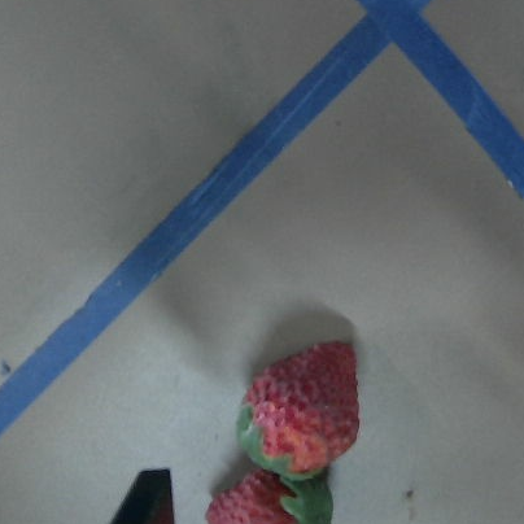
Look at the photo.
I want to point straight at the strawberry seen at (271, 520). In my camera view, up or down? down
How far do the fingertips need to slide left or right to match up with the strawberry seen at (271, 520)? Measure in cm. Digits only. Count right as positive. -2.2
